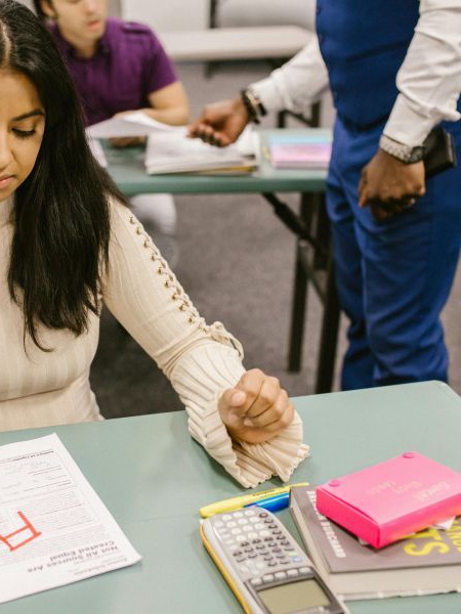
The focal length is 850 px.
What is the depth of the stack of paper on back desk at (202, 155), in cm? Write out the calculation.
Edge pixels: (144, 154), (259, 152)
Real span ≈ 28.6 cm
Apparent span = √((259 - 144)² + (154 - 152)²) = 115 px
Distance = focal length × real span / apparent span = 850 × 28.6 / 115 = 211.4 cm
